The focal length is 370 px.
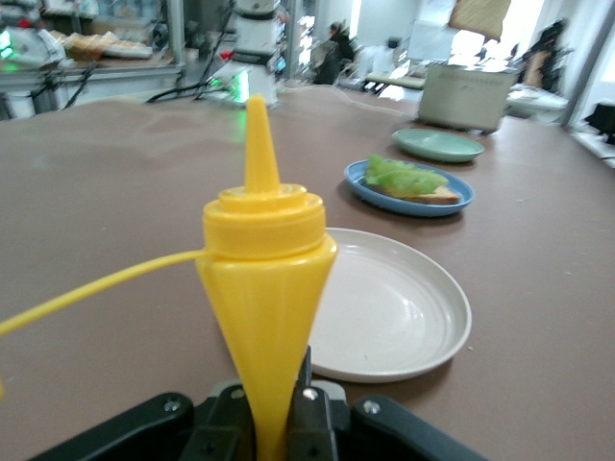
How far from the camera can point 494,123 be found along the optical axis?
3.629 ft

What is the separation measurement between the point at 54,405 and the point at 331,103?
121.8 cm

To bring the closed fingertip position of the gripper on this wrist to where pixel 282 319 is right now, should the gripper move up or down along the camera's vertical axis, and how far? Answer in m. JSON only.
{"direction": "up", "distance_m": 0.036}

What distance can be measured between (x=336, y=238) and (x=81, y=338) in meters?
0.245

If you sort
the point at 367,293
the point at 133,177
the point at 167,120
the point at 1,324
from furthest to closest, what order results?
1. the point at 167,120
2. the point at 133,177
3. the point at 367,293
4. the point at 1,324

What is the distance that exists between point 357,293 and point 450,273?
12.3cm

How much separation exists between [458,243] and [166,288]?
1.120ft

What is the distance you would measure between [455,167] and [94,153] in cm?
67.3

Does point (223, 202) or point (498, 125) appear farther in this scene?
point (498, 125)

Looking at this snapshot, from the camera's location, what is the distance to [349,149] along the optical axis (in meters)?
0.792

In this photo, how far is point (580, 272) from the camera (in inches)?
17.03

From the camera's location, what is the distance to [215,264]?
9.9 cm

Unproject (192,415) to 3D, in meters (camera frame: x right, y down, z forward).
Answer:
(-0.036, 0.056, 0.112)

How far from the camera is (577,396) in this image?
0.267m

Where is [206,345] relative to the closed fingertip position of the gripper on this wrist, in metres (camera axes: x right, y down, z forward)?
(-0.065, 0.023, 0.108)

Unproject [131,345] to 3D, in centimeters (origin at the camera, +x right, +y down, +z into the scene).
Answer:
(-12.7, 8.1, 26.3)

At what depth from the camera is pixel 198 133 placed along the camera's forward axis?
30.05 inches

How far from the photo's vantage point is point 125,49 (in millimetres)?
1773

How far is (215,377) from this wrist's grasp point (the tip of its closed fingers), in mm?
106

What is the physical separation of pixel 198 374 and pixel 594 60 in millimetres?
1739

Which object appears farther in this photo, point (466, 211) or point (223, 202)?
point (466, 211)

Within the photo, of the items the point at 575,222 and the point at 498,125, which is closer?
the point at 575,222

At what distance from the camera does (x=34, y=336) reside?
10.24 inches

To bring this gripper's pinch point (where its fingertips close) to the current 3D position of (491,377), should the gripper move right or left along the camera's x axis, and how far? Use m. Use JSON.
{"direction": "right", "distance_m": 0.146}

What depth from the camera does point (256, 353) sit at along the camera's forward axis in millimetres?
104

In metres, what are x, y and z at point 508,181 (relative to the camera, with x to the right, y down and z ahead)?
(0.387, -0.097, 0.718)

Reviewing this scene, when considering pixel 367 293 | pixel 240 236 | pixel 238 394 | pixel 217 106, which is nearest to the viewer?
pixel 240 236
